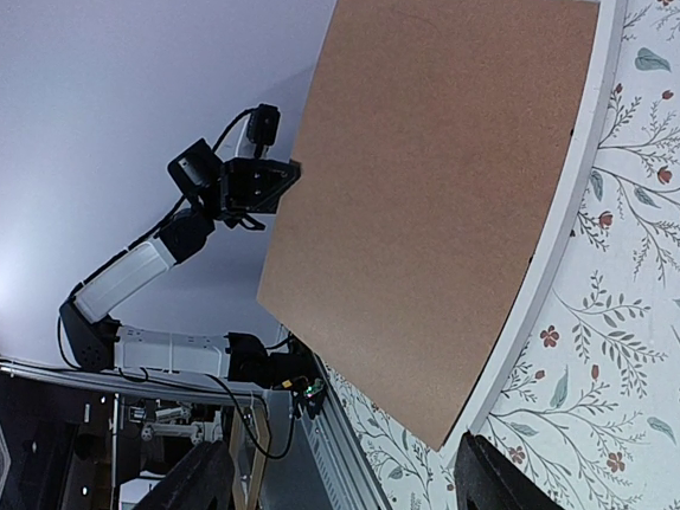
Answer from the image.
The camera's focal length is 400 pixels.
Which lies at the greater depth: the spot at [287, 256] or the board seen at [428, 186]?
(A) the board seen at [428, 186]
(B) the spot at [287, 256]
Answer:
(B)
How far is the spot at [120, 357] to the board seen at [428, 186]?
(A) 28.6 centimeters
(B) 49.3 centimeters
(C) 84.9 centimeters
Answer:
(B)
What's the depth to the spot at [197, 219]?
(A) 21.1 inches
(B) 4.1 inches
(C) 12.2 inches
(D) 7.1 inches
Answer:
(A)
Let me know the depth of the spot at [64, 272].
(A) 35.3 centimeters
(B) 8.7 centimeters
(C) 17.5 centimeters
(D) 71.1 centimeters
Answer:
(D)
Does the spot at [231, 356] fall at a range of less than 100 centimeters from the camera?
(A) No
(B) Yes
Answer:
(B)
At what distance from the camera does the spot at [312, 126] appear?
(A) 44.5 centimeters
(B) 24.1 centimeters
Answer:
(A)
